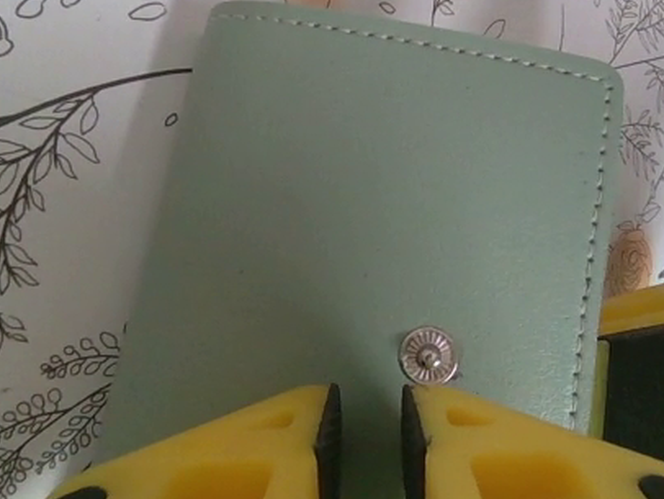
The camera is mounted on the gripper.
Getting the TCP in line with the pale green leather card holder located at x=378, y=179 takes 0.1 centimeters right and 2.8 centimeters up.
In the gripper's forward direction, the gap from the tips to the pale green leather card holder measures 2.2 centimeters.
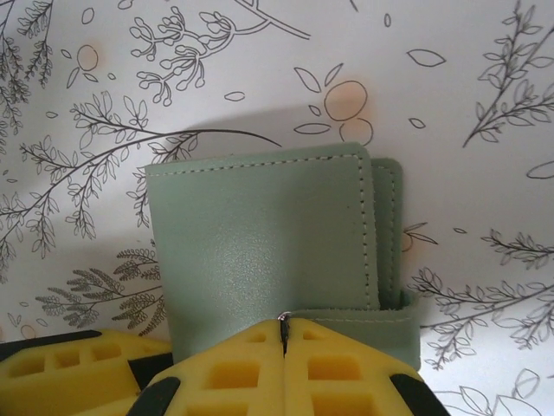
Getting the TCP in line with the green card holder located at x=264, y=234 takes 0.5 centimeters left and 2.4 centimeters up.
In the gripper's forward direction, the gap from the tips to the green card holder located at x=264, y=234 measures 1.6 centimeters.
